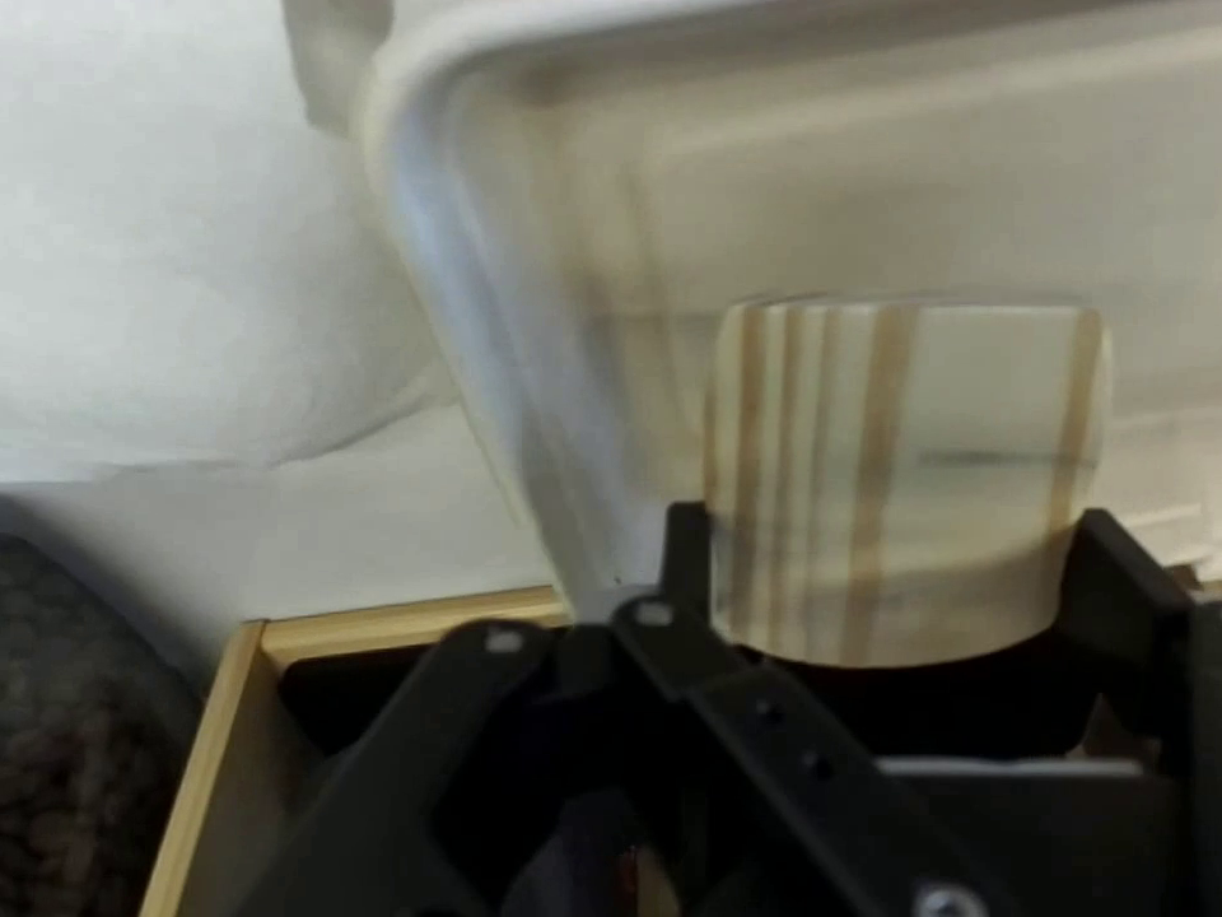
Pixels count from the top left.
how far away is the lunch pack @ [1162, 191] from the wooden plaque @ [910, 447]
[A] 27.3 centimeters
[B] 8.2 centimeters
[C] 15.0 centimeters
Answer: [B]
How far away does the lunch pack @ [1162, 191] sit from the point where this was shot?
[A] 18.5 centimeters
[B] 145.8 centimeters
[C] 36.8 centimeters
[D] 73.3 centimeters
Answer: [A]
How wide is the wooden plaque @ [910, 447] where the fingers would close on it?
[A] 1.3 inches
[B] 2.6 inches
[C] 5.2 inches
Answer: [B]
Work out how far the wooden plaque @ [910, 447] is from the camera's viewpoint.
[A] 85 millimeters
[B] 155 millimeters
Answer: [B]
